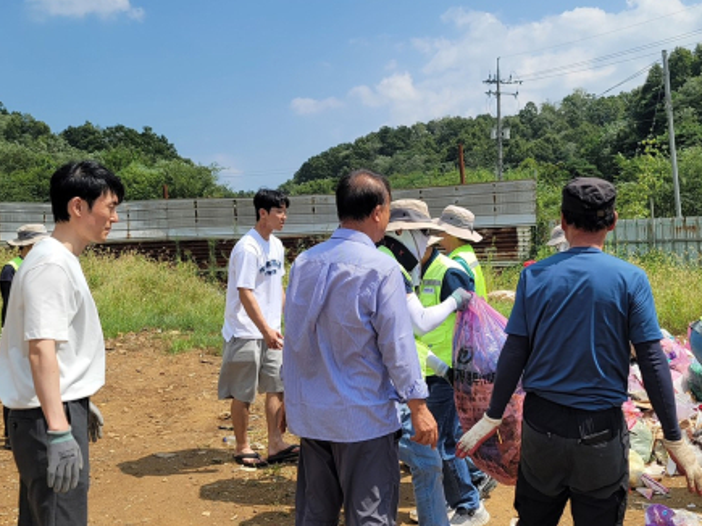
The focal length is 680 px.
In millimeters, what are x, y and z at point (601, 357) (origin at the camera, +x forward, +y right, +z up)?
(2029, 772, -291)

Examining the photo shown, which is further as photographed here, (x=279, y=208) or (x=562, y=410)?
(x=279, y=208)

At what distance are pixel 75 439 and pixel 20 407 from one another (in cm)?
19

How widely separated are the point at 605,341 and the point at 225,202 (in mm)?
17507

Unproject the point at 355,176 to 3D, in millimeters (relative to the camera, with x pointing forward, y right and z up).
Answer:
(2401, 20, 304)

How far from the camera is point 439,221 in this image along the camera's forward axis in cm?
331

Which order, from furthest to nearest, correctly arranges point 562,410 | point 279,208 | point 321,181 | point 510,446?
point 321,181, point 279,208, point 510,446, point 562,410

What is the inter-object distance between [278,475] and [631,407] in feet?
8.35

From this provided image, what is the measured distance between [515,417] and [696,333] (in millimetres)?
1653

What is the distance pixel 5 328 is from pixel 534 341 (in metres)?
1.66

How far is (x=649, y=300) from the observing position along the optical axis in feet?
6.73

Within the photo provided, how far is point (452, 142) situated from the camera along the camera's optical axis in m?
66.6

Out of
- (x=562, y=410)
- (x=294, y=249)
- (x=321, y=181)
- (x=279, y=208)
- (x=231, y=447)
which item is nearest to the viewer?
(x=562, y=410)

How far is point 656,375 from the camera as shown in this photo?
203 cm

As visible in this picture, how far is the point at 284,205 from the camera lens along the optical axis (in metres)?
4.39

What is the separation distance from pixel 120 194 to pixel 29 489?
99 cm

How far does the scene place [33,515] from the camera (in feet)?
7.12

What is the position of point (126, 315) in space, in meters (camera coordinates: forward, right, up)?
(10.67, -3.41, -0.80)

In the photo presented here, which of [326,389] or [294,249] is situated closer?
[326,389]

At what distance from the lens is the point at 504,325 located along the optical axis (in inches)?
120

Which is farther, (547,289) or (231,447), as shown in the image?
(231,447)

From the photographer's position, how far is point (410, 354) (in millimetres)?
2244

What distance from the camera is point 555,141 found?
64.1 m
